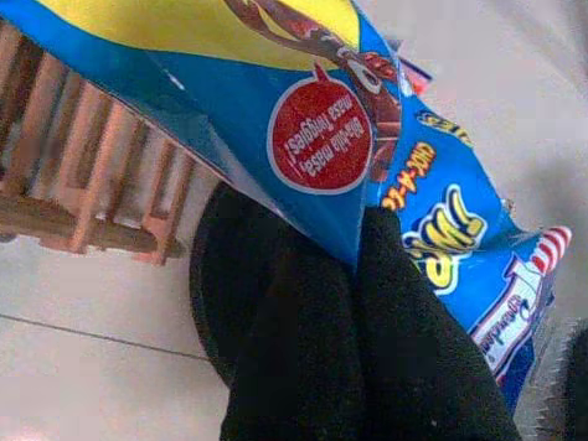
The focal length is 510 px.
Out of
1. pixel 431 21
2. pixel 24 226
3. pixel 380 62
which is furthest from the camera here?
pixel 431 21

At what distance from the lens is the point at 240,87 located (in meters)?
0.07

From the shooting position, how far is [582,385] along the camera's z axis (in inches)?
22.70

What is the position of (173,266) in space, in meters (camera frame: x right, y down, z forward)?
(-0.157, 0.060, 0.663)

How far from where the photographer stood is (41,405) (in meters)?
0.67

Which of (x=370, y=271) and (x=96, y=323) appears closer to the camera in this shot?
(x=370, y=271)

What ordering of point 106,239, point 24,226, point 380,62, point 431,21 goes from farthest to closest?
point 431,21 → point 106,239 → point 24,226 → point 380,62

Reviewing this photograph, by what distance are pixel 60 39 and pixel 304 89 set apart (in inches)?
1.40

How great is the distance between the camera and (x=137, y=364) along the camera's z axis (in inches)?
25.77

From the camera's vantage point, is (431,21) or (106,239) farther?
(431,21)

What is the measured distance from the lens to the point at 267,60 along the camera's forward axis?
78mm

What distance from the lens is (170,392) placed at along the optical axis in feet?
2.12

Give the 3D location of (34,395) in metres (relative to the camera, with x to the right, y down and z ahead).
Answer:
(-0.336, 0.227, 0.668)

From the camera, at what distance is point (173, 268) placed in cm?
66.3

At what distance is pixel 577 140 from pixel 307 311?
67.9 cm

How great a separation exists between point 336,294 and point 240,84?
3.3 centimetres

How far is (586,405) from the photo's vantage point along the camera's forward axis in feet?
1.87

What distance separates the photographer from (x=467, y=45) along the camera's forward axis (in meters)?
0.66

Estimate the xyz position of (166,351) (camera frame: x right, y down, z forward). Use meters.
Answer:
(-0.162, 0.166, 0.653)

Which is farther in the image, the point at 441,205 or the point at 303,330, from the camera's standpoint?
the point at 441,205

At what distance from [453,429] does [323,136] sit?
0.04m

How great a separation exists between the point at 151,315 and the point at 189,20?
24.75 inches
